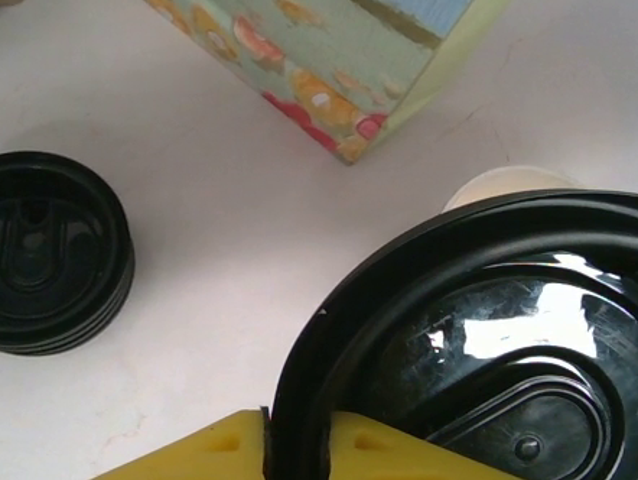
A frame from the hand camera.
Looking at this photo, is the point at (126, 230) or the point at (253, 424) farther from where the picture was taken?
the point at (126, 230)
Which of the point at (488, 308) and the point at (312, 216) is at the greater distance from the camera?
the point at (312, 216)
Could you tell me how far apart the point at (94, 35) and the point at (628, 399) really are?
0.325 meters
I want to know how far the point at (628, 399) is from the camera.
0.099 meters
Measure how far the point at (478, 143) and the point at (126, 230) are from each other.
0.219 meters
